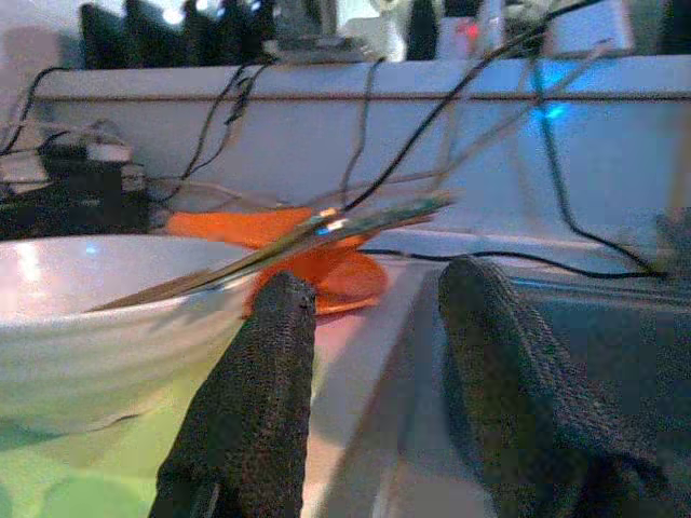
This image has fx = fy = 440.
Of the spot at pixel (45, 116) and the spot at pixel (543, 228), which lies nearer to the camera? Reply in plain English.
The spot at pixel (543, 228) is the nearer one.
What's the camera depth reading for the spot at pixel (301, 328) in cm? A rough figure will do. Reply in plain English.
I'd estimate 8 centimeters.
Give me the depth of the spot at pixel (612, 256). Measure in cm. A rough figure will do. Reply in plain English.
Somewhere near 47 centimeters.
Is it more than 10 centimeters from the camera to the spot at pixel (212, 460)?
no
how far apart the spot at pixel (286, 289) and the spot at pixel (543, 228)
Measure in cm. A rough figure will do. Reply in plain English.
Roughly 47 centimeters.
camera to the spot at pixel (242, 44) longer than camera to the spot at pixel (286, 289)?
yes
